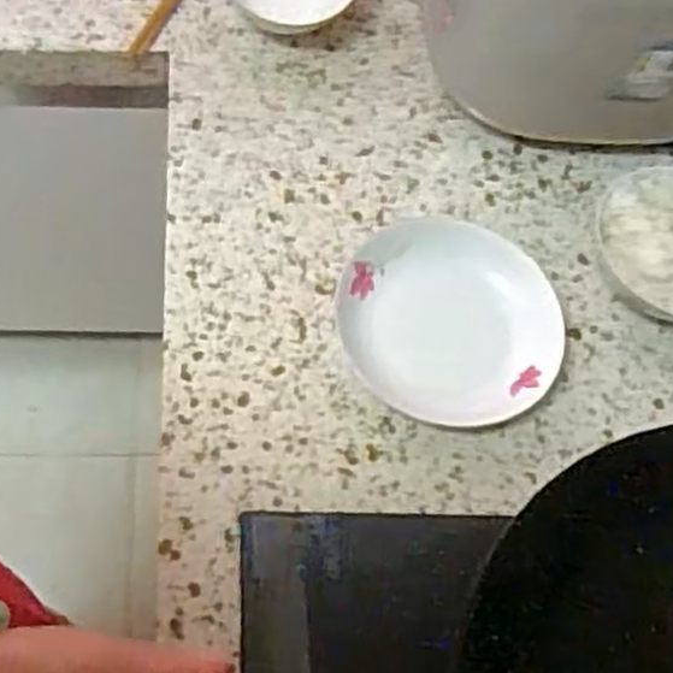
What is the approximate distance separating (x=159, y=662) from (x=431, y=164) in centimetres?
50.7

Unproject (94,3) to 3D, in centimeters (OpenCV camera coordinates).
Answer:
(-22.7, -31.2, 78.4)

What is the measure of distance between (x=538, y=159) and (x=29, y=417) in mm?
951

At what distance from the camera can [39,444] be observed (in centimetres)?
138.7

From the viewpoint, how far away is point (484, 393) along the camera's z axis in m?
0.685

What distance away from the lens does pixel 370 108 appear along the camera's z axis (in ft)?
2.587

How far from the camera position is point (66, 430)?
55.29 inches

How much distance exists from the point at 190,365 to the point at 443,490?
208 mm

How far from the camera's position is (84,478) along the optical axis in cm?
138.4

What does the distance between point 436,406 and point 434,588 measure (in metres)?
0.133

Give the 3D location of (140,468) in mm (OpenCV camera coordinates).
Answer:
(-322, 214, 1399)

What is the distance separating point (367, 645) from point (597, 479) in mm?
186

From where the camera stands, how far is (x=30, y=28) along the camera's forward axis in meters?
0.759

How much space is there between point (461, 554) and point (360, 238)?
0.262 meters

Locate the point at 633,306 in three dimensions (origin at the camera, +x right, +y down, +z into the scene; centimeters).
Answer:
(23.1, -2.6, 75.2)

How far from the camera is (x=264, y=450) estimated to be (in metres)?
0.655

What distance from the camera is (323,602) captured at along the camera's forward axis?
2.023 feet

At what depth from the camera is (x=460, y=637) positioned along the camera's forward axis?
1.997ft
